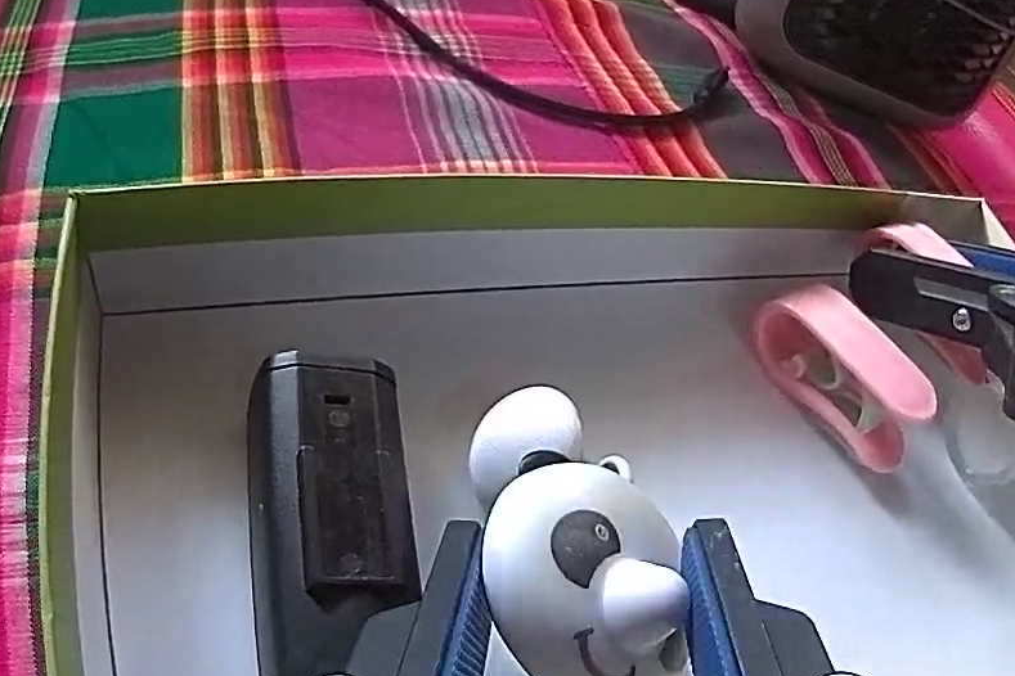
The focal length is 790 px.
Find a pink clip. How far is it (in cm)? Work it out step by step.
Location: (823, 352)
Endpoints: (807, 410), (882, 332)
Span in pixels = √((882 - 807)² + (410 - 332)²) = 108 px
Actual span ≈ 2.6 cm
Depth = focal length × actual span / span in pixels = 790 × 2.6 / 108 = 19.0 cm
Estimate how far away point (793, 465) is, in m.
0.181
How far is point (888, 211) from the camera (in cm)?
21.0
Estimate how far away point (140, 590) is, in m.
0.116
